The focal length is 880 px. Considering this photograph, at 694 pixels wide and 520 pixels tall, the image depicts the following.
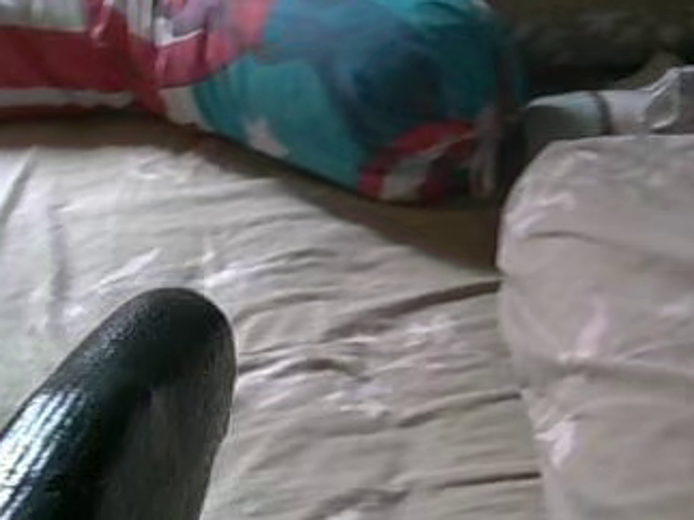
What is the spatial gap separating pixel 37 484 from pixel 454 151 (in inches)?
29.03

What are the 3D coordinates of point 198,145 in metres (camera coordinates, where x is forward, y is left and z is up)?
(0.990, 0.163, 0.127)

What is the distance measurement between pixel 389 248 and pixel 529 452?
28.1 cm

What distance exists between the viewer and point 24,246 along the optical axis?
87.3cm

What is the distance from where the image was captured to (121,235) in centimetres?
86.7

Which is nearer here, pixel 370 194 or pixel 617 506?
pixel 617 506

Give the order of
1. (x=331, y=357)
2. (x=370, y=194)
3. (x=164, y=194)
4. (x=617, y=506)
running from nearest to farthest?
(x=617, y=506) → (x=331, y=357) → (x=370, y=194) → (x=164, y=194)

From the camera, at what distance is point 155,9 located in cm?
95.9

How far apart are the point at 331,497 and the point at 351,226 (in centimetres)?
32.4

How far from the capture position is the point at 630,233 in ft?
1.873

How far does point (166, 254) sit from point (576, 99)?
17.03 inches

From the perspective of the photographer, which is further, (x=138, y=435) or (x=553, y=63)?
(x=553, y=63)

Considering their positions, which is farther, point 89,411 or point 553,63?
point 553,63

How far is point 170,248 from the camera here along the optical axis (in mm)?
841

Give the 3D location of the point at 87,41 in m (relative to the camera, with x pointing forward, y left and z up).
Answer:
(1.008, 0.287, 0.242)

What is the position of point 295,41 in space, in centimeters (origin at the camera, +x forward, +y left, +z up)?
(81.3, 4.6, 20.0)

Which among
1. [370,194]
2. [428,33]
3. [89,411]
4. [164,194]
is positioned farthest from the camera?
[164,194]

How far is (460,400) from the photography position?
24.38 inches

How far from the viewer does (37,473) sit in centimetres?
6.6

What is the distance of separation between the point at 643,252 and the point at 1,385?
1.660 feet

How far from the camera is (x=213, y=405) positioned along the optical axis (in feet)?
0.336

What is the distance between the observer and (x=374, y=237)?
31.72 inches

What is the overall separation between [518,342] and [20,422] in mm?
520
